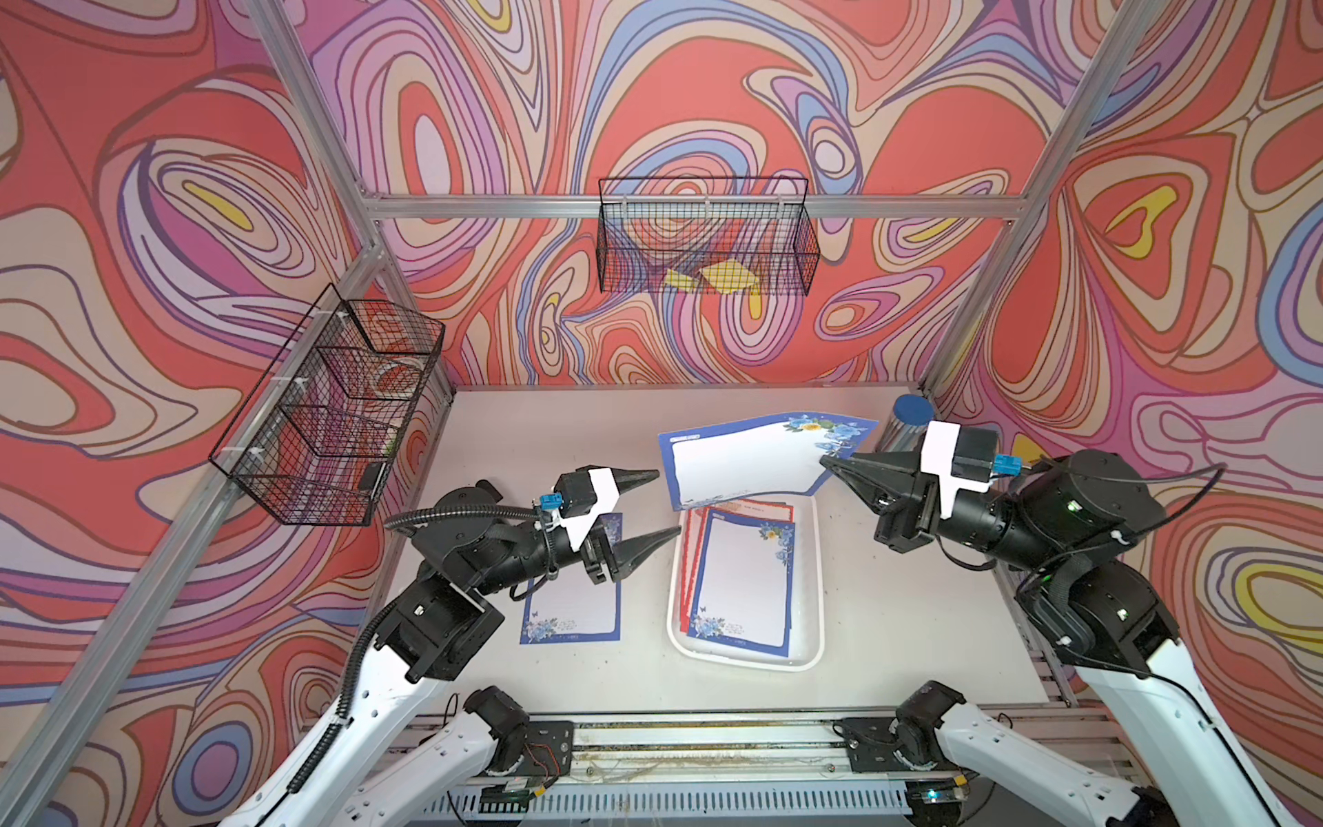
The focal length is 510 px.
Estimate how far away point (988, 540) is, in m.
0.44
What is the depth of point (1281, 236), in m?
0.55
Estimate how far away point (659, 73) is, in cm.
78.7
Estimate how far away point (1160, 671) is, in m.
0.38
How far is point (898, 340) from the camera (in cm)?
117.9
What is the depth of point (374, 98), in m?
0.79
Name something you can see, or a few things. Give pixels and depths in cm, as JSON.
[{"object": "yellow sticky note", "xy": [727, 276], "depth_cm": 92.6}, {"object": "aluminium frame rail", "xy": [375, 205], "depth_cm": 89.0}]
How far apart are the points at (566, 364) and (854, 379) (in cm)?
71.9
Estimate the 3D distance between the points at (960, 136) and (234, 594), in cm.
128.0
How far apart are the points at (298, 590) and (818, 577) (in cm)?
82.5
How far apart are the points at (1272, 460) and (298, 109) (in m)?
1.35
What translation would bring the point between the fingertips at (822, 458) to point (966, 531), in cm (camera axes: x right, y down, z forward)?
10.9, 6.0, -4.5
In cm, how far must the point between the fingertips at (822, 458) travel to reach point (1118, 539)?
21.6
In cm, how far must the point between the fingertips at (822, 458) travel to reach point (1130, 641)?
26.2
